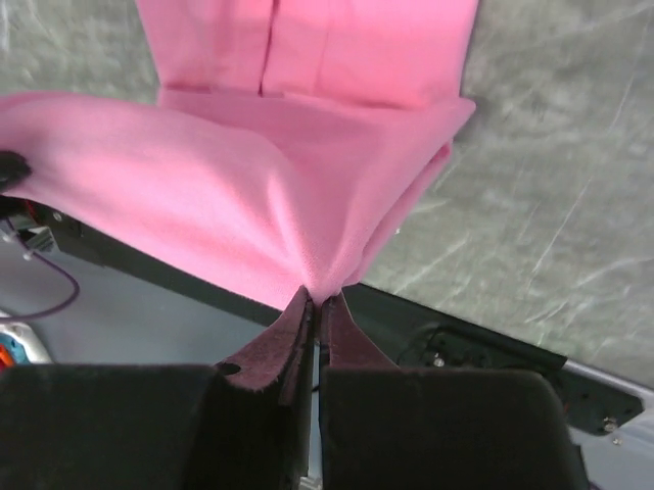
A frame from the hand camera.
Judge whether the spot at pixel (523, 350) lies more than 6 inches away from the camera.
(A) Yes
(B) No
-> (A)
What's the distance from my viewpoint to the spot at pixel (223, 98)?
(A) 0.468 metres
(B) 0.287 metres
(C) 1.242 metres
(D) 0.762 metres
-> (B)
